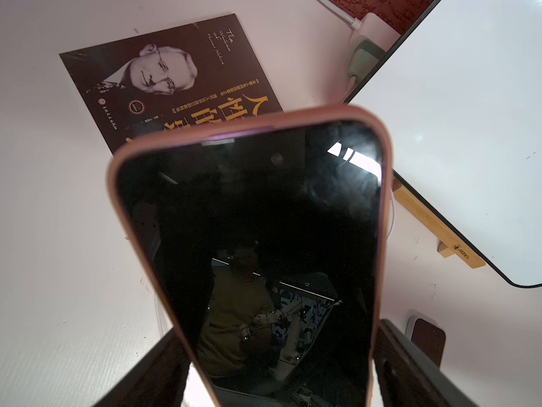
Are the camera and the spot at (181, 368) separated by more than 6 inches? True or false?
False.

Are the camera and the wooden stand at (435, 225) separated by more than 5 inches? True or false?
True.

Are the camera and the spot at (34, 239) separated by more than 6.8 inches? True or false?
True.

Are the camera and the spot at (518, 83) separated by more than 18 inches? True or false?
False.

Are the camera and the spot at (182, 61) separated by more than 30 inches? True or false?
False.

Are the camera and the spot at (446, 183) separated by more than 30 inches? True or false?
False.

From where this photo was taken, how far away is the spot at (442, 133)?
~10.2 inches.

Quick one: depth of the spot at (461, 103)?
~9.2 inches.

